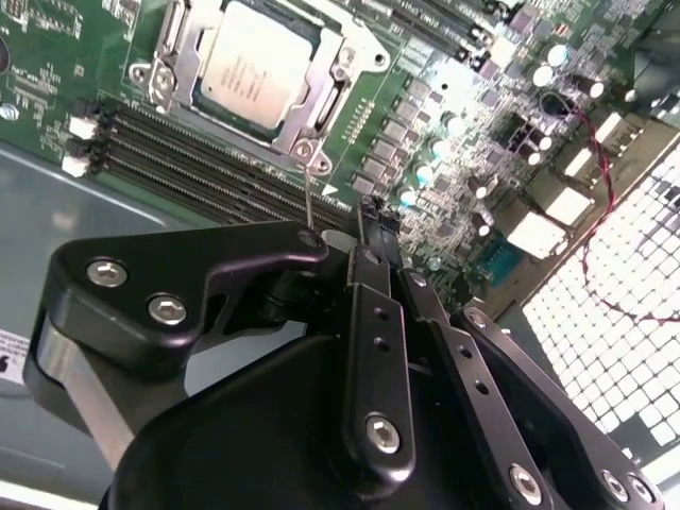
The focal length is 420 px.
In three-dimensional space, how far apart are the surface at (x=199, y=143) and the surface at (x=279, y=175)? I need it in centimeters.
approx 4.2 centimeters

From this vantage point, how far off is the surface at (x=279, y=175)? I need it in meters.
It's about 0.215 meters away.

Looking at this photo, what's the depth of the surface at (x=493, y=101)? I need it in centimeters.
Depth: 19.4 centimeters.

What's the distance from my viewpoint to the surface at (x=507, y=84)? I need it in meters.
I'd estimate 0.190 meters.

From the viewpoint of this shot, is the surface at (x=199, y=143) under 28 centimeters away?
yep

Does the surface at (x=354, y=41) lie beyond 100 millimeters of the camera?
yep

